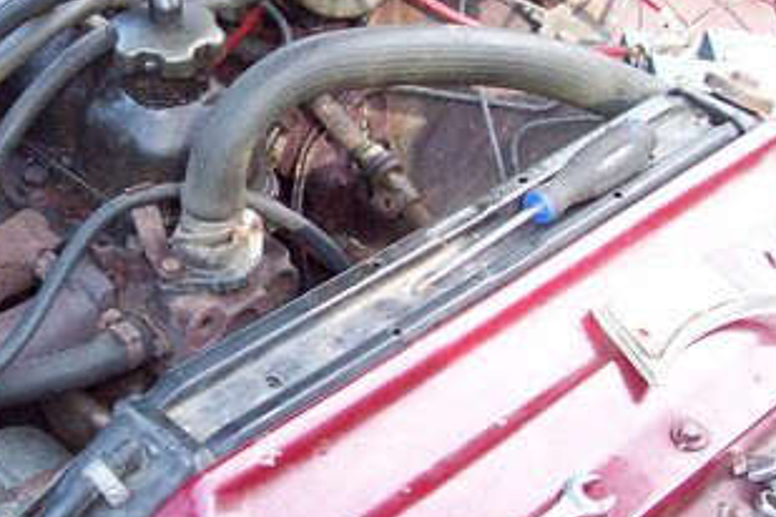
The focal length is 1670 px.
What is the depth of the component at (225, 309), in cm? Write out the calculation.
Edge pixels: (159, 322), (289, 256)
True span ≈ 8.7 cm
Span in pixels = √((289 - 159)² + (322 - 256)²) = 146 px
Depth = focal length · true span / span in pixels = 1670 · 8.7 / 146 = 99.5 cm
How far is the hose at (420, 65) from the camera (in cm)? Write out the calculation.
Edge pixels: (181, 212), (656, 80)
True span ≈ 30.0 cm
Span in pixels = √((656 - 181)² + (212 - 80)²) = 493 px
Depth = focal length · true span / span in pixels = 1670 · 30.0 / 493 = 101.6 cm
